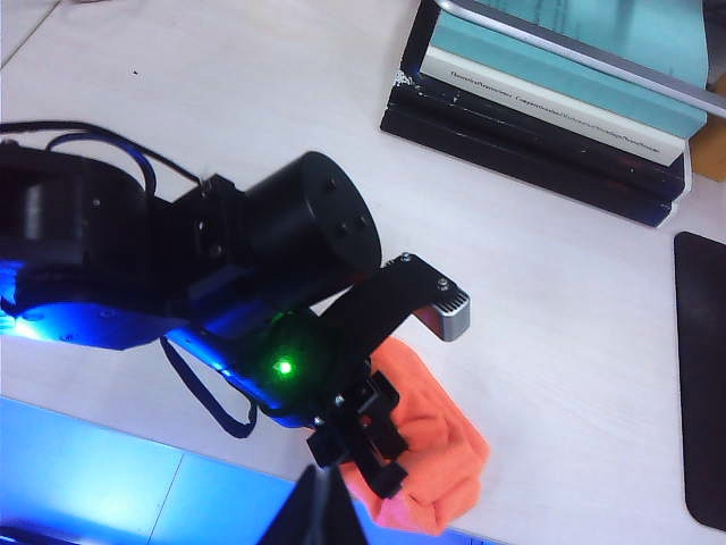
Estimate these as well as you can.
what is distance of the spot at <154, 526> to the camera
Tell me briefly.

The depth is 98.3 centimeters.

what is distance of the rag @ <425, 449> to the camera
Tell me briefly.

The depth is 33.2 centimeters.

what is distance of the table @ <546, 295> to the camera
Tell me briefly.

The depth is 45.8 centimeters.

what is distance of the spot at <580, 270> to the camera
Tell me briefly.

The depth is 47.7 centimeters.

